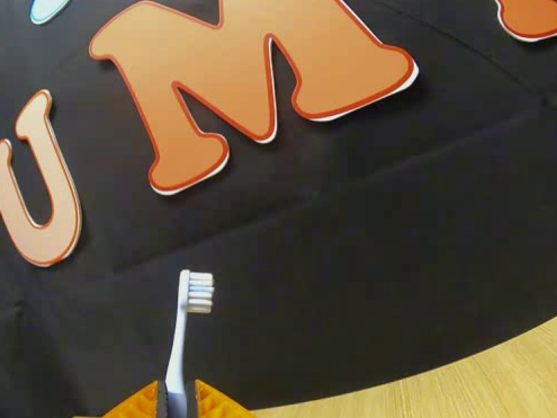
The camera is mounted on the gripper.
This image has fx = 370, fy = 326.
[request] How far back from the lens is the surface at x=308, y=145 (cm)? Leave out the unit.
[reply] 38.7
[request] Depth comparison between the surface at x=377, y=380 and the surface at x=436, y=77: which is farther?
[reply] surface at x=377, y=380
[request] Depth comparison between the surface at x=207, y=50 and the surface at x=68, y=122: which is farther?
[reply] surface at x=68, y=122
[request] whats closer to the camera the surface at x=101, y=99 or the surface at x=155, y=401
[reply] surface at x=155, y=401
